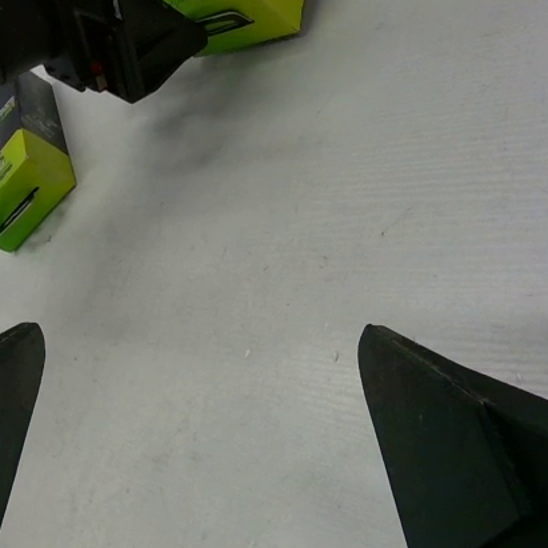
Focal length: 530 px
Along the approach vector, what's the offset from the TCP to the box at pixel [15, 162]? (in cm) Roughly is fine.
Approx. 27 centimetres
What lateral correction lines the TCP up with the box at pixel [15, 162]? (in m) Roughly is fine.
Left by 0.16 metres
